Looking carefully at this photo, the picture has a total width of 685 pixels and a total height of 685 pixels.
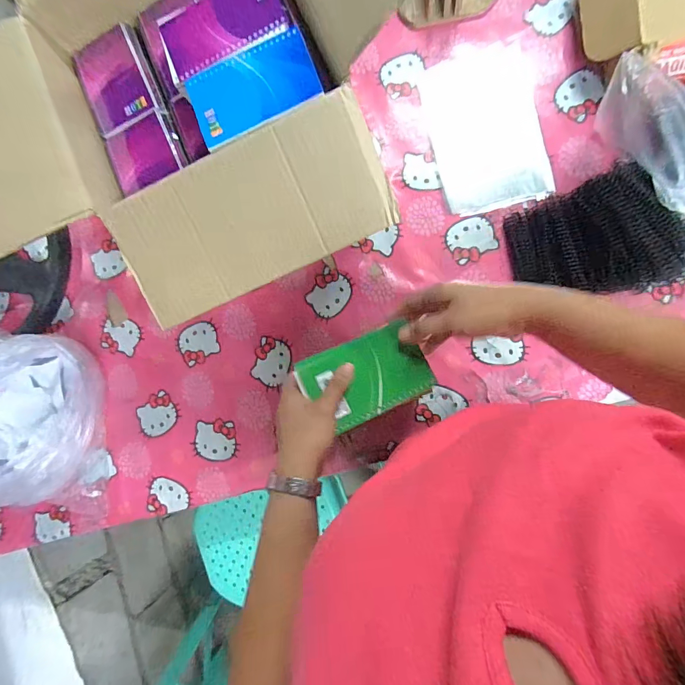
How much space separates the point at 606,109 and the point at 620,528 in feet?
1.915

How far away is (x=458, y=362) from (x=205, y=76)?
1.659 feet

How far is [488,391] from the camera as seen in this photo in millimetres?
603

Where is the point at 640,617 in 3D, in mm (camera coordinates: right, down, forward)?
(111, 103, 141)

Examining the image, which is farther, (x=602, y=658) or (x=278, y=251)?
(x=278, y=251)

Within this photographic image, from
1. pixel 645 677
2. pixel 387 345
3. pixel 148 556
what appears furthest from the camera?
pixel 148 556

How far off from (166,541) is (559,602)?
1.487m

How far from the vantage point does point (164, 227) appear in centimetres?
40.3

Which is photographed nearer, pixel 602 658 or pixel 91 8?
pixel 602 658

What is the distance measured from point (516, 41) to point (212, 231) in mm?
623

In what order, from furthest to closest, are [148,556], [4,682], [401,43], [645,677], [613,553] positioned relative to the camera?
[148,556] > [4,682] > [401,43] > [613,553] > [645,677]

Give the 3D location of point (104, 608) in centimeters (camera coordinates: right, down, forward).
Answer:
(-65.4, 72.9, 103.6)

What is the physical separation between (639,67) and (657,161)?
118mm

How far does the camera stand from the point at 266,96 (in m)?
0.385

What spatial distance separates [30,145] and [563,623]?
58.6 cm

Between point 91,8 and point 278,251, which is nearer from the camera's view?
point 278,251

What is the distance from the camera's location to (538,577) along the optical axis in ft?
0.548

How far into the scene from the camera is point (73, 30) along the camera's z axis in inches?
19.31

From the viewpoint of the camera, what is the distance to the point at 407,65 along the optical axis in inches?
25.94

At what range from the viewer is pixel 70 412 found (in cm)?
62.9

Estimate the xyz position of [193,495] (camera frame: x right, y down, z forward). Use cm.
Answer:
(-26.7, 27.3, 67.4)

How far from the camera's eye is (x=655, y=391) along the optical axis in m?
0.316

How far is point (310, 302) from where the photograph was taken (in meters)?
0.665
